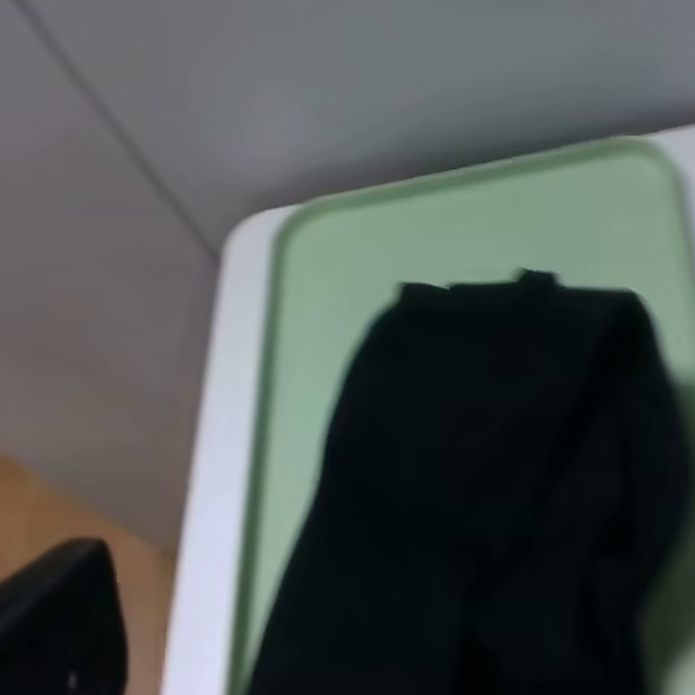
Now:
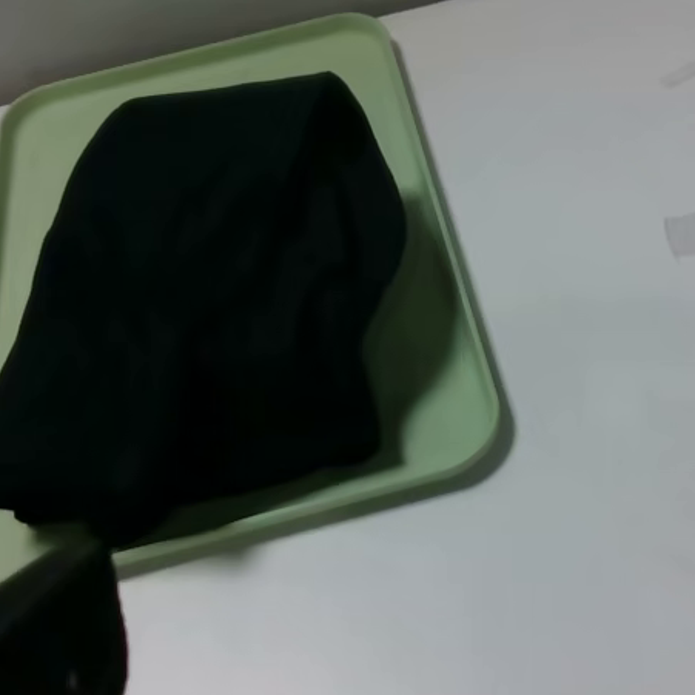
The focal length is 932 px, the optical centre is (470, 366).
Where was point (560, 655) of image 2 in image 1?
out of view
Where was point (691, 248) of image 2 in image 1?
out of view
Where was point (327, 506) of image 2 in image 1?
out of view
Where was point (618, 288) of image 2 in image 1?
out of view
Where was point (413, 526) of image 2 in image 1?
out of view
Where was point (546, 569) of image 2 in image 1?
out of view
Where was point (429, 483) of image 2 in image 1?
out of view
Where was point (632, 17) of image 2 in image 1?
out of view
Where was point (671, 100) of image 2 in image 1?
out of view
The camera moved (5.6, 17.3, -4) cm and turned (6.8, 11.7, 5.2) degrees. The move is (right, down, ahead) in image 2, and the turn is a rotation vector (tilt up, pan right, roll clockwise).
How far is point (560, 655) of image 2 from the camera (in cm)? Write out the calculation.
Match in image 1: out of view, so can't triangulate
Depth ≈ 28.0 cm
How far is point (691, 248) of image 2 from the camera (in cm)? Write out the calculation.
Match in image 1: out of view, so can't triangulate
Depth ≈ 35.1 cm
